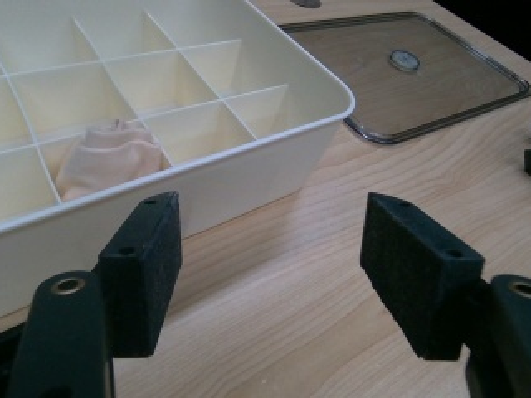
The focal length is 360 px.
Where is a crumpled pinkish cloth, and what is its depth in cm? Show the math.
Pixel: (110, 158)
Endpoints: (60, 171), (155, 139)
Span in the image = √((155 − 60)² + (171 − 139)²) = 100 px
Actual span ≈ 5.2 cm
Depth = focal length × actual span ÷ span in the image = 360 × 5.2 ÷ 100 = 18.7 cm
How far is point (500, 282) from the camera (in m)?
0.065
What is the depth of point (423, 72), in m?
0.420
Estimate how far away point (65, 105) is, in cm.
24.7
